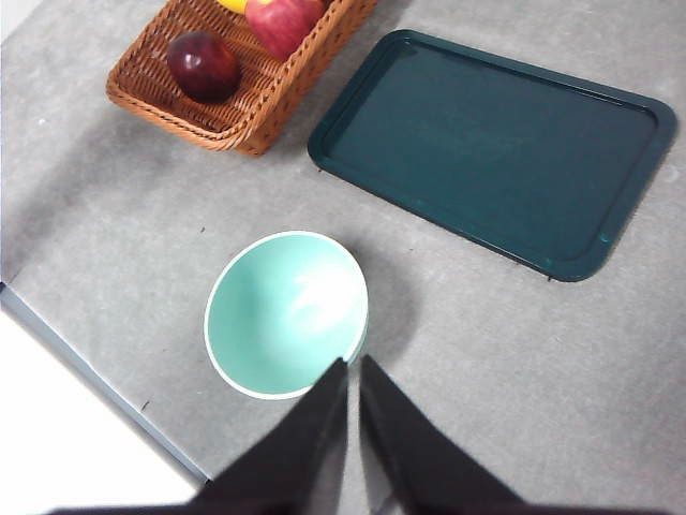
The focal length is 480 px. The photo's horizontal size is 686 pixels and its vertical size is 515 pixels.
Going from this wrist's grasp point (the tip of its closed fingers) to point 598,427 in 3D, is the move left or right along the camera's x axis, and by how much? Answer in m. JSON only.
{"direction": "right", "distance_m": 0.154}

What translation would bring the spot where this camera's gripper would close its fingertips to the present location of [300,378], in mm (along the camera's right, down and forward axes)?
(-37, 57, 221)

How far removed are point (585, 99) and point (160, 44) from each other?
409mm

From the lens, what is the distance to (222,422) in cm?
37.2

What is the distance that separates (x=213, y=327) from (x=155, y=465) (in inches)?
4.75

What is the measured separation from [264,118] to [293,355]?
201 mm

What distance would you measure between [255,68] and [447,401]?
0.376 m

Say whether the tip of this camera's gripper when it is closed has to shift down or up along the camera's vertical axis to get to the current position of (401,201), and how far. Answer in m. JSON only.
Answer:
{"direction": "up", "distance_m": 0.075}

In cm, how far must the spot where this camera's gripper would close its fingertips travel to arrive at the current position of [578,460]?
24.6

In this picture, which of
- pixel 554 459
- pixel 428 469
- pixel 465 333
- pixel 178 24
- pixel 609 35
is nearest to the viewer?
pixel 428 469

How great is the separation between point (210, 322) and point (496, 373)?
0.205 m

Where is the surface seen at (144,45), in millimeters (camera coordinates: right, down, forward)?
(-208, -212, 488)

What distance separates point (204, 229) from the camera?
0.452 meters

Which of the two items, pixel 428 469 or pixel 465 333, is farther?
pixel 465 333

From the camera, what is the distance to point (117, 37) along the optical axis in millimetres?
606

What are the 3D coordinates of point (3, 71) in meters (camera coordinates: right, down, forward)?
(-0.467, -0.249, 0.647)

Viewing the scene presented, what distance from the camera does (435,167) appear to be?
406 mm

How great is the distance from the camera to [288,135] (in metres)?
0.468

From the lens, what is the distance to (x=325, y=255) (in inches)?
14.81

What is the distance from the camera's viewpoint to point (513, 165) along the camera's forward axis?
0.387m

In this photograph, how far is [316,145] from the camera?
1.464 feet

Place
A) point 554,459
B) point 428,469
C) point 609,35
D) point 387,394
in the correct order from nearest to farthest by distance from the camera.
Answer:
1. point 428,469
2. point 387,394
3. point 554,459
4. point 609,35

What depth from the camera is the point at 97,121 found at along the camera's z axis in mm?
551

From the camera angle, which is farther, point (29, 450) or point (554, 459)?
point (29, 450)

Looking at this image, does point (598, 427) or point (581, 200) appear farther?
point (581, 200)

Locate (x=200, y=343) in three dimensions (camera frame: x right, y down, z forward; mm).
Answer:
(-126, 73, 404)

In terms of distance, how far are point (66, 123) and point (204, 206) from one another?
241 mm
